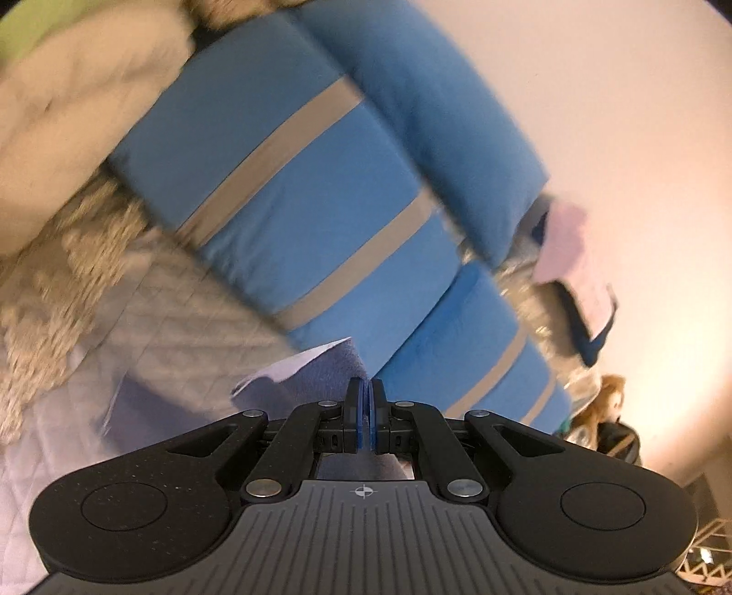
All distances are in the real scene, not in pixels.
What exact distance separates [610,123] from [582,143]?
122 millimetres

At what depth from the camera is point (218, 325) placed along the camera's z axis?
0.452 metres

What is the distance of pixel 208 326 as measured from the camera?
435 mm

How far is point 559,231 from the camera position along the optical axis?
2.316ft

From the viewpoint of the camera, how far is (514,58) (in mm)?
590

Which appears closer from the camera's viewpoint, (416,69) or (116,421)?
(116,421)

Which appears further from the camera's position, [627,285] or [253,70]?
[627,285]

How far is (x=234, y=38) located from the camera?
12.46 inches

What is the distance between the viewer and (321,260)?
48.4 cm

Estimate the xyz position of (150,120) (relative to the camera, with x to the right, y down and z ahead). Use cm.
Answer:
(-25.7, -23.1, 30.9)

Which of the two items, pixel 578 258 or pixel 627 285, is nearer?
pixel 578 258

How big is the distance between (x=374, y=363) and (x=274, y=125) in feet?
1.382

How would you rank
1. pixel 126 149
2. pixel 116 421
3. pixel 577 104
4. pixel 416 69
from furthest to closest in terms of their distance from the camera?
pixel 577 104 > pixel 416 69 > pixel 126 149 > pixel 116 421

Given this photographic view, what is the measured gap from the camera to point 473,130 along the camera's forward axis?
52.8 cm

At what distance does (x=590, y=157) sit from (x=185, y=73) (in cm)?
93.8

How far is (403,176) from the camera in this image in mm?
484

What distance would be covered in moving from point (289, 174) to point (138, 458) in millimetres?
412

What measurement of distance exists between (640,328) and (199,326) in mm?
1420

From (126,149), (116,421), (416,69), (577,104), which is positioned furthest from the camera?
(577,104)

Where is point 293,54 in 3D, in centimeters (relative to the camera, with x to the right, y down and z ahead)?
(-9.0, -33.9, 35.3)

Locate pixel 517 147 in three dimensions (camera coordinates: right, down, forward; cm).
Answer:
(32.0, -33.5, 59.3)

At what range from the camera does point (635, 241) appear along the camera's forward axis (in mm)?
823

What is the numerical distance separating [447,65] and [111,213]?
23.24 inches
